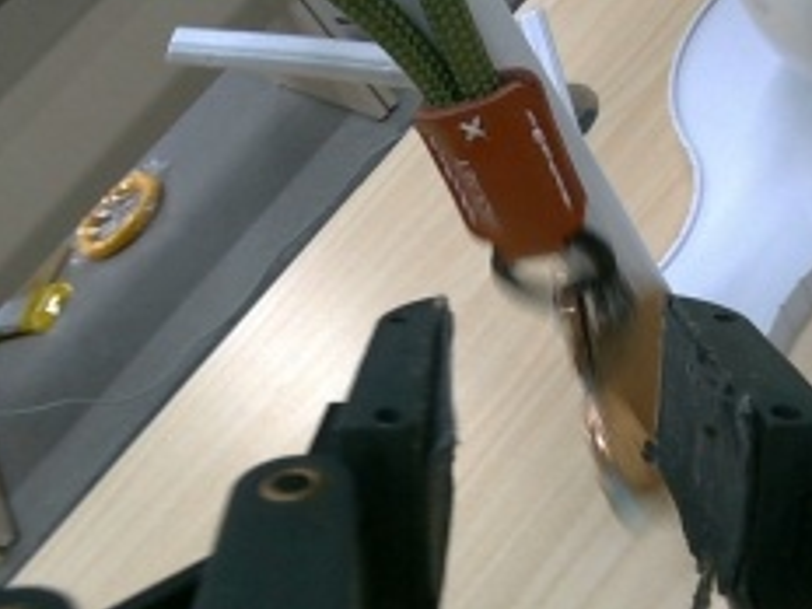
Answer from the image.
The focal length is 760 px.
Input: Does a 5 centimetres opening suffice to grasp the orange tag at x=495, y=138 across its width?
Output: yes
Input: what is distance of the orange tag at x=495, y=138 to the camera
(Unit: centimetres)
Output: 14.0 centimetres
